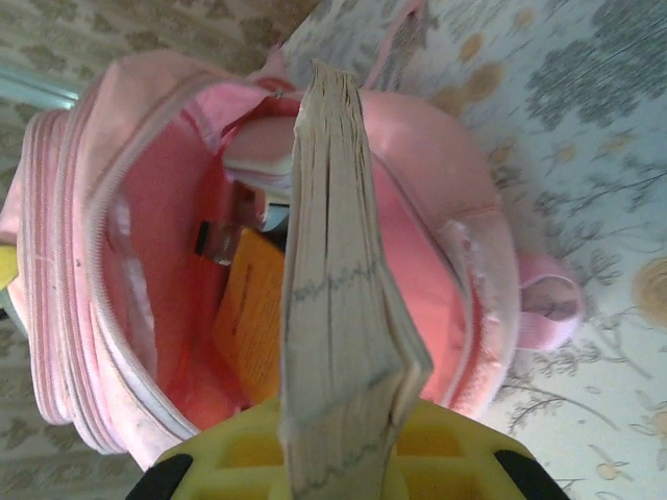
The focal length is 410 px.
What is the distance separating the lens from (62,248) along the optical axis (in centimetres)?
22.8

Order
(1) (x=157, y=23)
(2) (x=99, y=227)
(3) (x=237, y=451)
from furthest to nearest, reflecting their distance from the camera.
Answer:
(1) (x=157, y=23)
(2) (x=99, y=227)
(3) (x=237, y=451)

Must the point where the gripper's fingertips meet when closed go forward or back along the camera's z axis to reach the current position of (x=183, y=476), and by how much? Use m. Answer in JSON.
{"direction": "back", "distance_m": 0.036}

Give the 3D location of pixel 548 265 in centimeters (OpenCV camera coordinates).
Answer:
(13.3, 1.0, 25.5)

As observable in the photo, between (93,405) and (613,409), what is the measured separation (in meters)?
0.29

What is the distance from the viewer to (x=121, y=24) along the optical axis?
638mm

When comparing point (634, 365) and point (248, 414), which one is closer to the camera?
point (248, 414)

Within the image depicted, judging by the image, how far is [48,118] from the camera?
239 mm

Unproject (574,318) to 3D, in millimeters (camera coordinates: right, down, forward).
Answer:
(143, 41, 242)

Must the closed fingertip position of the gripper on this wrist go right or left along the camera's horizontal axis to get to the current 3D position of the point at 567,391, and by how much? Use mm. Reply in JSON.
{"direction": "right", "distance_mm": 136}

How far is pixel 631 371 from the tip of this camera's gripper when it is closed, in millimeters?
201

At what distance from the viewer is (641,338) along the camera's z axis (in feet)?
0.70

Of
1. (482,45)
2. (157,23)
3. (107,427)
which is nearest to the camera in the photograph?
(107,427)

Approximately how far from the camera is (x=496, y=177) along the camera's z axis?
0.30 m

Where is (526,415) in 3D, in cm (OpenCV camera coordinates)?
(12.0, 10.5, 25.5)

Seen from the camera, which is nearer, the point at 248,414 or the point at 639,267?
the point at 248,414

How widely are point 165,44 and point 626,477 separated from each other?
0.79 metres

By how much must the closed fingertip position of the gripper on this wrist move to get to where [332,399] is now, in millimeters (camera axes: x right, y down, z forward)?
(-2, -16, -40)

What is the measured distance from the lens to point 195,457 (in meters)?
0.06

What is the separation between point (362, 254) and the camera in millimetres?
59

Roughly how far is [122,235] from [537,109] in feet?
0.94

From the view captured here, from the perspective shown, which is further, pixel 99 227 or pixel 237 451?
pixel 99 227

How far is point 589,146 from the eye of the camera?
0.822ft

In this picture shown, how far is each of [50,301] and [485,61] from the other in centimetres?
35.0

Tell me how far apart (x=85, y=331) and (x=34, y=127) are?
12.4 centimetres

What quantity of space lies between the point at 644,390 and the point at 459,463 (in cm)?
21.2

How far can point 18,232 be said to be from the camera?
240 mm
